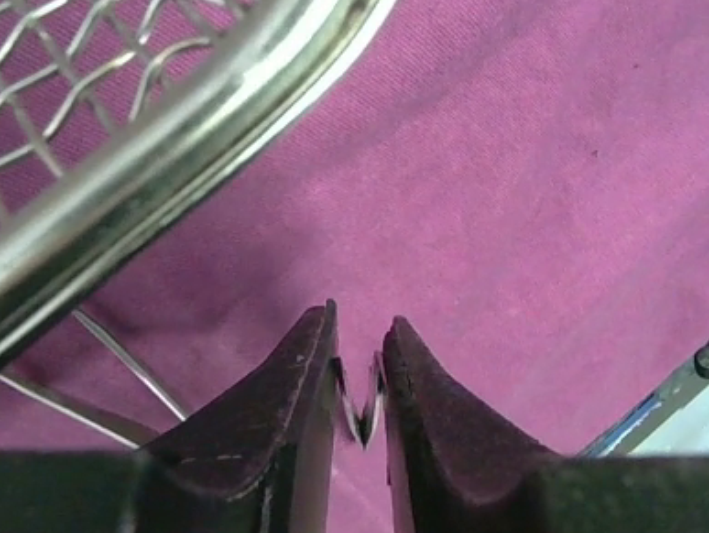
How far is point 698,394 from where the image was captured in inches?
19.33

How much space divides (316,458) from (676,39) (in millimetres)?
160

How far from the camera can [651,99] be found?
0.682 ft

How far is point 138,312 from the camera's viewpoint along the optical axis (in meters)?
0.140

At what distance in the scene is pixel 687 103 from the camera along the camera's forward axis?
8.76 inches

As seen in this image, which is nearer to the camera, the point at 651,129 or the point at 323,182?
the point at 323,182

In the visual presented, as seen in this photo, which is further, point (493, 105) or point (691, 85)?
point (691, 85)

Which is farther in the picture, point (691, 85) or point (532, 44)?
point (691, 85)

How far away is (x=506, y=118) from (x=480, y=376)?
0.367 feet

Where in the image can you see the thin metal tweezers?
(363, 407)

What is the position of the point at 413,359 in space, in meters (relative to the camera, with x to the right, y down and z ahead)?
(0.009, 0.014, 0.109)

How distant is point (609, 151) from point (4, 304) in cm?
19.9

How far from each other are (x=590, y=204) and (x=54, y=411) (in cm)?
16.4

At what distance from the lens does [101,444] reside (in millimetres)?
156

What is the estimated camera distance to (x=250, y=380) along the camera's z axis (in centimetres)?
10.1

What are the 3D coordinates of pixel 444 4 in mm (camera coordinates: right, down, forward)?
(17, -50, 135)

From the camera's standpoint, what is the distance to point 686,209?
0.272 meters

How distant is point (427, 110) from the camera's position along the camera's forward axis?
0.509ft
